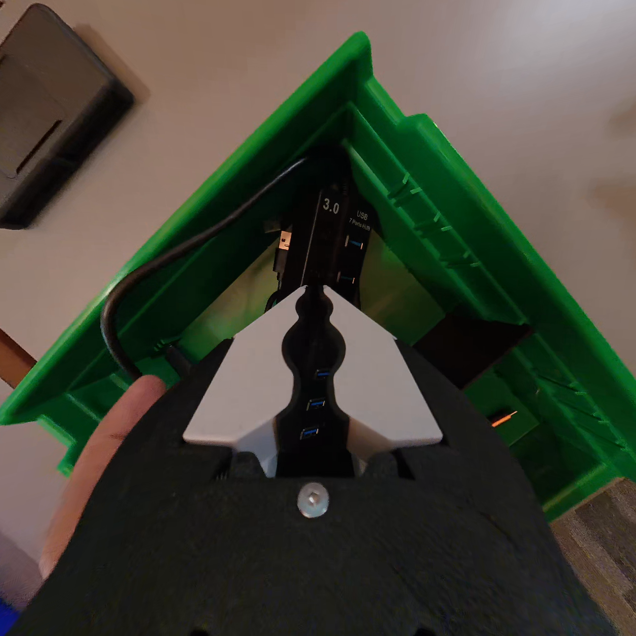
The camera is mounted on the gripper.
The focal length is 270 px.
Operator: Need to know how much deeper the loose USB plug at (285, 241) is than the green bin at (241, 172).
A) 3.2 cm
B) 6.8 cm
Robot: B
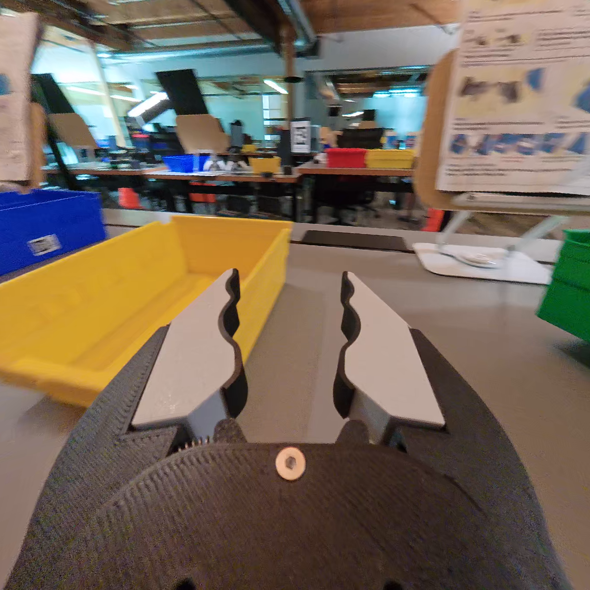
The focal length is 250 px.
Operator: Need to know how much deeper point (43, 24) is than the yellow bin at (223, 242).
A) 23.5 cm
B) 37.9 cm
C) 14.6 cm
Robot: A
